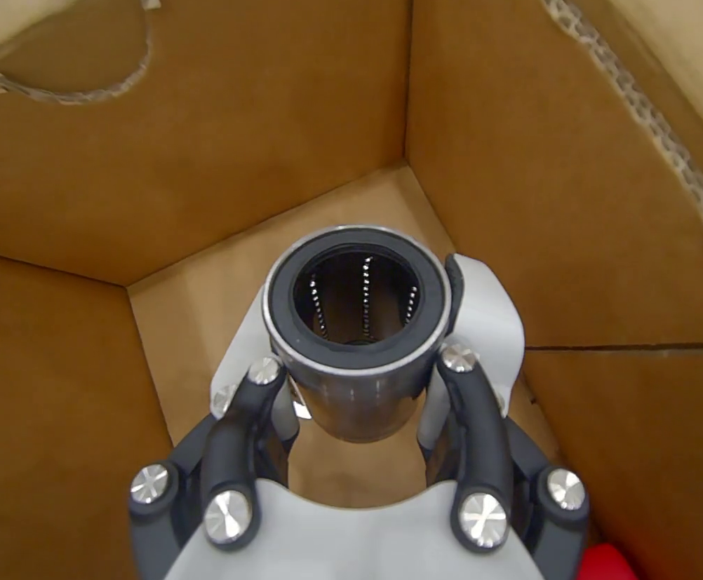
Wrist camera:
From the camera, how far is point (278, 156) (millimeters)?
173 millimeters.
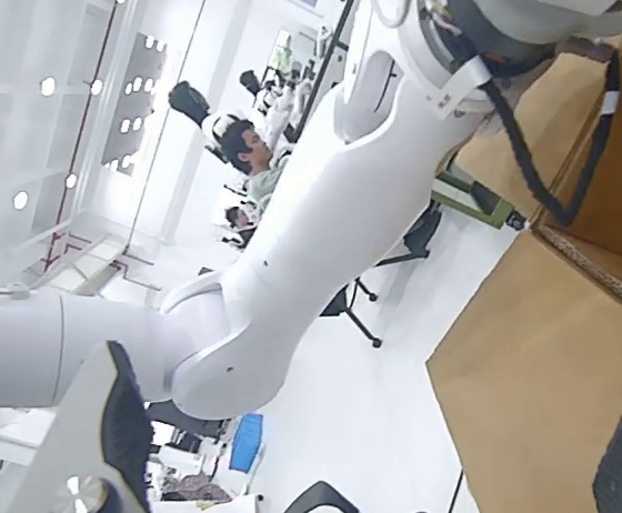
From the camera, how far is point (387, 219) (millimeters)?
338 millimeters.
